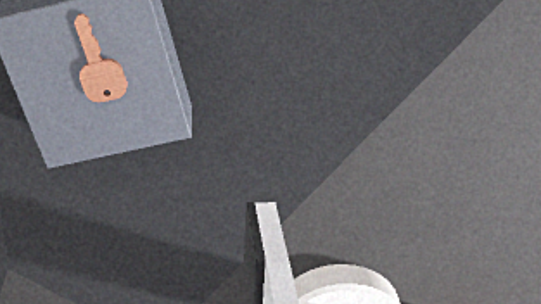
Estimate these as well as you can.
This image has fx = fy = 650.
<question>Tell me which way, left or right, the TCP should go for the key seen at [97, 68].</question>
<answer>Left for the key seen at [97, 68].</answer>
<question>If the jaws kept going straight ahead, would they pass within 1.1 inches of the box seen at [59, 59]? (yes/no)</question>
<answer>no</answer>
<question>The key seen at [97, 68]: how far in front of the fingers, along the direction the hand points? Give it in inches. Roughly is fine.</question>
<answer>That'd be 7 inches.</answer>
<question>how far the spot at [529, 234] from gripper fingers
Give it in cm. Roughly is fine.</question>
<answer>Distance is 37 centimeters.</answer>
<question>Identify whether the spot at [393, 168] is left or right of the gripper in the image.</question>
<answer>Confirmed: right.</answer>
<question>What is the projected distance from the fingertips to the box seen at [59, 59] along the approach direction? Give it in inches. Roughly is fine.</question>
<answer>7 inches from the fingertips.</answer>
